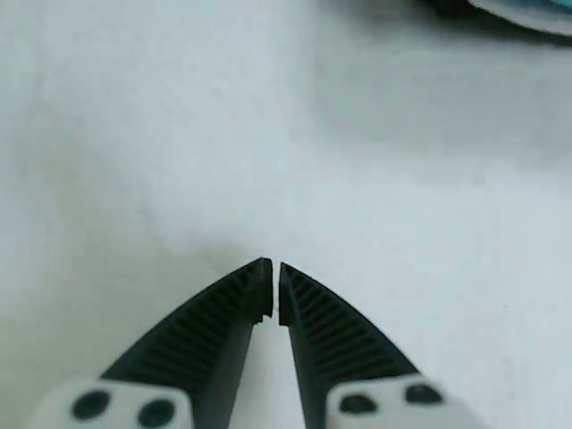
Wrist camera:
- depth at the spot at pixel 337,357: 0.090 meters
- measured depth of the spot at pixel 55,26: 0.172 meters
- extra depth of the spot at pixel 540,79 over the spot at pixel 290,391: 0.032 meters
- viewer distance to the spot at pixel 94,186: 0.155 meters
- distance camera to the spot at pixel 481,207: 0.156 meters
